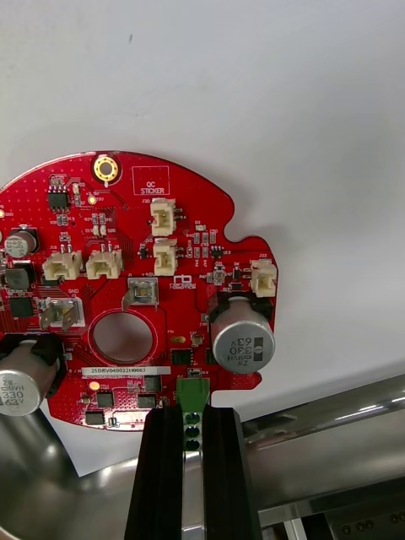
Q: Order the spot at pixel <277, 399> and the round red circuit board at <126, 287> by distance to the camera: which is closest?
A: the round red circuit board at <126, 287>
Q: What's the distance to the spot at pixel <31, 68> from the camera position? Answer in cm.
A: 8.4 centimeters
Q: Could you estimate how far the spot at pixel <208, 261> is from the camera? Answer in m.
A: 0.095 meters
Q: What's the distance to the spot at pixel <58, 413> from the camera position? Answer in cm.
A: 11.3 centimeters
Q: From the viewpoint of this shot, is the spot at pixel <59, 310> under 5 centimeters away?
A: no
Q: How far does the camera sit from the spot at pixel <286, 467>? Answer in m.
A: 0.127 meters
